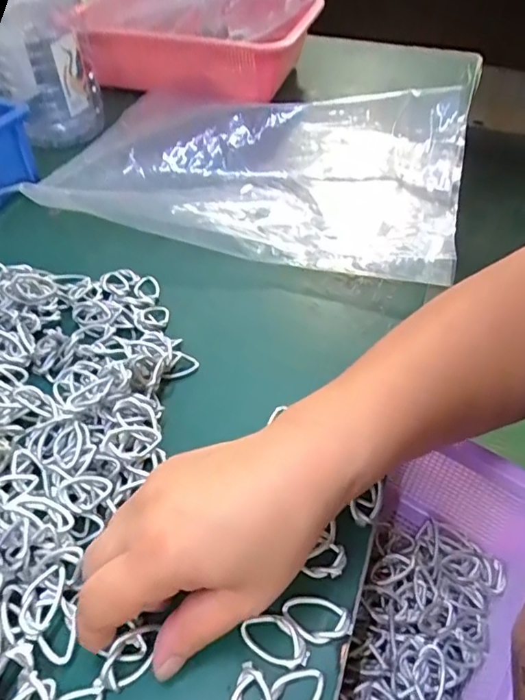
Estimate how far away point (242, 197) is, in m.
0.48
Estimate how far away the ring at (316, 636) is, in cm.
25.0
